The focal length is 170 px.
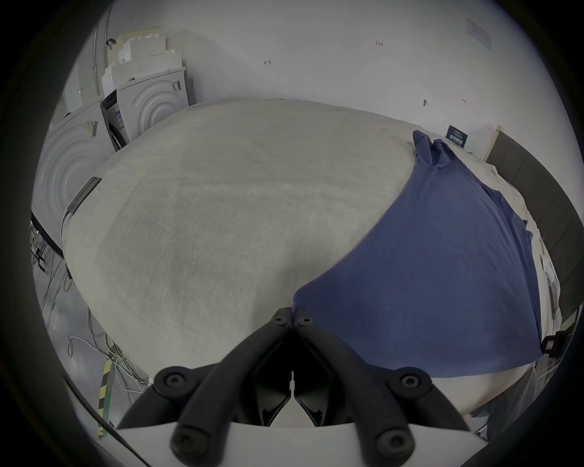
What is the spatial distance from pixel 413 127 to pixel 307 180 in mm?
904

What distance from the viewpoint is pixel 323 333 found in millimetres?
75

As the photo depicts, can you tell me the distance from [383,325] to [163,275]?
216mm

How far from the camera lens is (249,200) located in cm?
21.4

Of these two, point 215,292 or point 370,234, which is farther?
point 370,234

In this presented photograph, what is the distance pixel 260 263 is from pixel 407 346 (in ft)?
0.516

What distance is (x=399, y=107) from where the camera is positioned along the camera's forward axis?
2.336 ft

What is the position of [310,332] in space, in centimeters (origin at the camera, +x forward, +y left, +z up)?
(7.6, -0.9, -4.9)

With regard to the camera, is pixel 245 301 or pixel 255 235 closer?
pixel 245 301

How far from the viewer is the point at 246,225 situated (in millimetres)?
188

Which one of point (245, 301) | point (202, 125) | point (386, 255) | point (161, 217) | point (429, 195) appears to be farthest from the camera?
point (202, 125)

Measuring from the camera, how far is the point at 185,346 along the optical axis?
108mm

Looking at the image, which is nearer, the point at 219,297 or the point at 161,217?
the point at 219,297

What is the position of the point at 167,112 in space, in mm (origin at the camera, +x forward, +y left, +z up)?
(725, 806, 780)

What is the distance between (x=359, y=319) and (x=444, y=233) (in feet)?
0.607

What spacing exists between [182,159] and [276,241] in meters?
0.297

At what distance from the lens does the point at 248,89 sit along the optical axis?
856 millimetres

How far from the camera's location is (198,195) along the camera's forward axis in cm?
21.9

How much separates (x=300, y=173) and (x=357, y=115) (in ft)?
1.902

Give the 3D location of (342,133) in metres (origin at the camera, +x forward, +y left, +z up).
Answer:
(0.384, -0.127, 0.259)

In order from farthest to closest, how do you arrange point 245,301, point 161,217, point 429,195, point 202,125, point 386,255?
point 202,125 → point 429,195 → point 161,217 → point 386,255 → point 245,301

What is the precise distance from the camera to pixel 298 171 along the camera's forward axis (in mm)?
257

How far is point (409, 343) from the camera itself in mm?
107
